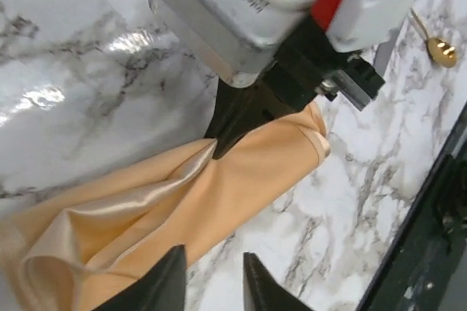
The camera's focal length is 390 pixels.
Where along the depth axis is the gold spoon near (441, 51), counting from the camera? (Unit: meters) That's 0.518 m.
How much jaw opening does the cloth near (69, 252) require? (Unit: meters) About 0.071 m.
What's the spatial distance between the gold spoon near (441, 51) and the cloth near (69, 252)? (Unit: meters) 0.552 m or so.
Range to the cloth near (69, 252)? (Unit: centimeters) 17.6 cm.
